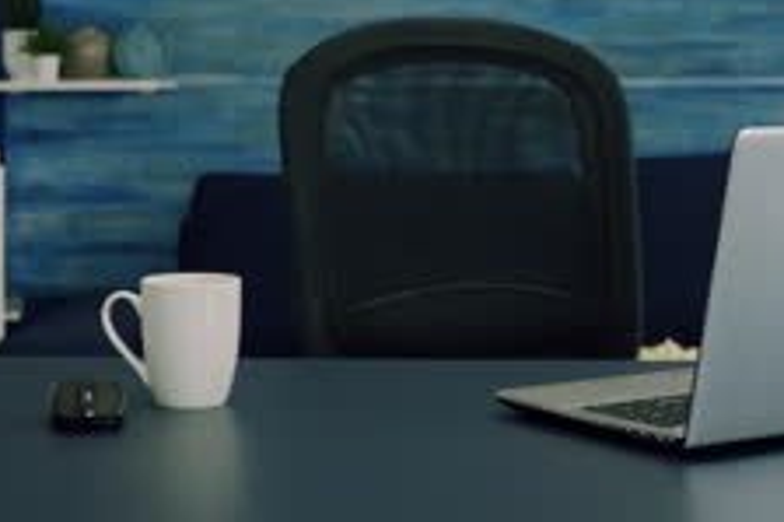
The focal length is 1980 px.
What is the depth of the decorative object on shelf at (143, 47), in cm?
461.7
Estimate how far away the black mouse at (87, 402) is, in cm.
165.0
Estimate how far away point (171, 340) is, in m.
1.740
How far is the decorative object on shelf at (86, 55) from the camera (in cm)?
460.9
